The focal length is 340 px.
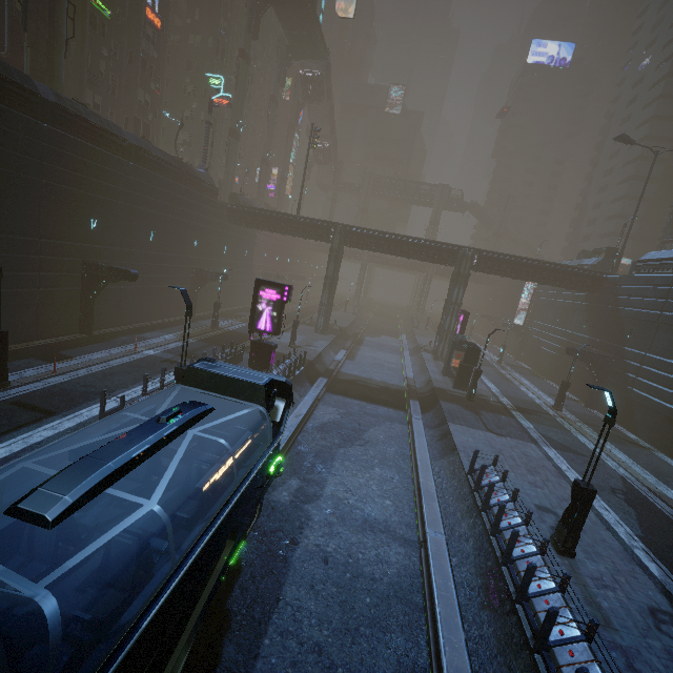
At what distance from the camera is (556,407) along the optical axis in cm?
2686

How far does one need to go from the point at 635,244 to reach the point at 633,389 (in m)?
45.5

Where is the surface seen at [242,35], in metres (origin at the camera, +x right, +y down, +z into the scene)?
(-11.44, -36.62, 40.91)

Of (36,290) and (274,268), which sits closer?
(36,290)

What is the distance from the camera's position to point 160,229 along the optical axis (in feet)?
92.4

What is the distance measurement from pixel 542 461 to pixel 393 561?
11.2m

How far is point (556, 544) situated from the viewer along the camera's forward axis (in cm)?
1111

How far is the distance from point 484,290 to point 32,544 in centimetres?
7969

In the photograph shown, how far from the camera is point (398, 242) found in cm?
3475

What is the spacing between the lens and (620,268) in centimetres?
5734

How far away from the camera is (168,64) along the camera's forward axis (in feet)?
144

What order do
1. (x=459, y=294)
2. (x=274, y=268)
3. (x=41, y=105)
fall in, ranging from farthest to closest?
(x=274, y=268)
(x=459, y=294)
(x=41, y=105)

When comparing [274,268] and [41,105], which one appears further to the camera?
[274,268]

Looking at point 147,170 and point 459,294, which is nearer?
point 147,170

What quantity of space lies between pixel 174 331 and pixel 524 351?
44206mm

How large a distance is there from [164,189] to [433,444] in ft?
92.0

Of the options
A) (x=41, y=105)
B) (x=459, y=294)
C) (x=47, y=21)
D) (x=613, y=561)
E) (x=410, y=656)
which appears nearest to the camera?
(x=410, y=656)

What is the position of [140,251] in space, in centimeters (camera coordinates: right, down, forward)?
(-1531, -661, 2627)

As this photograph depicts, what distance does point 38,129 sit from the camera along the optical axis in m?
17.5

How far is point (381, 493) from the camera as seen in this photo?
1403 centimetres

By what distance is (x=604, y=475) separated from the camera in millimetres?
17281

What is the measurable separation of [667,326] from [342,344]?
2777 cm

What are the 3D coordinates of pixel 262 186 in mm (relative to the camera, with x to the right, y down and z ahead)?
(-11993, -24242, 54438)
